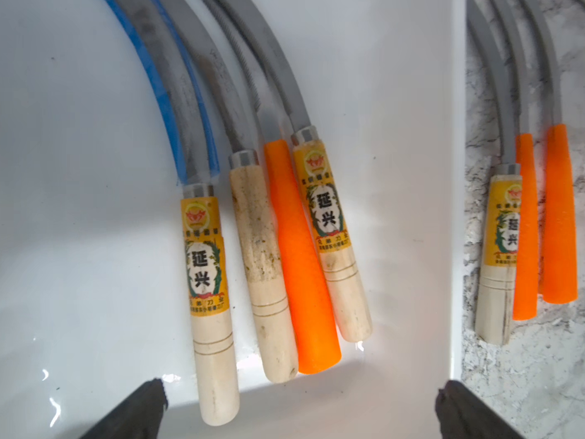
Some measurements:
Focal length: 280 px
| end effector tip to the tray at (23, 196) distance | 16.9 cm |
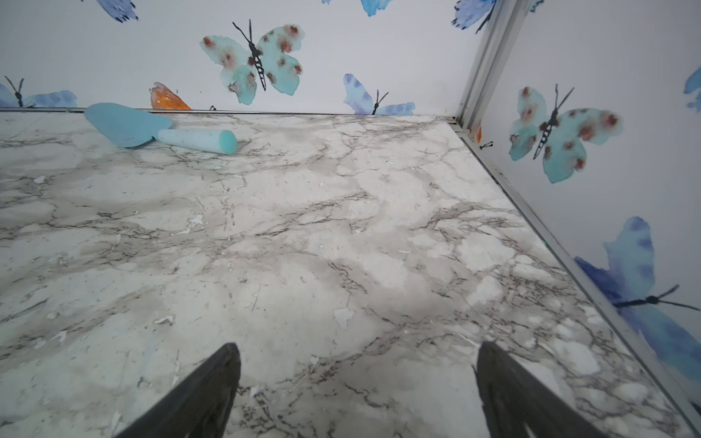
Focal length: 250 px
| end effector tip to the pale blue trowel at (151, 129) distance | 37.0 cm |
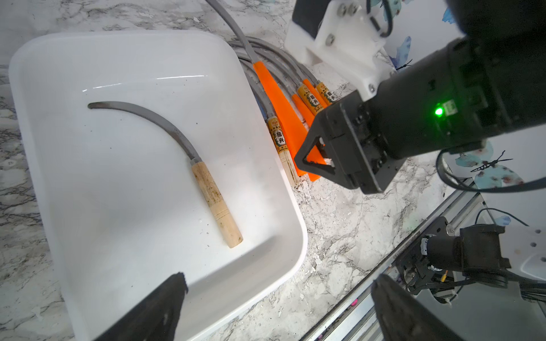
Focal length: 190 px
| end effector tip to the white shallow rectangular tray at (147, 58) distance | 33.8 cm |
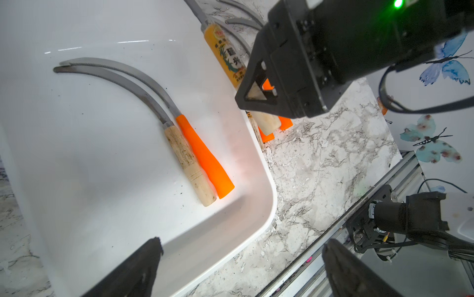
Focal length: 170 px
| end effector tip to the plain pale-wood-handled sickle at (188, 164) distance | 18.1 cm |
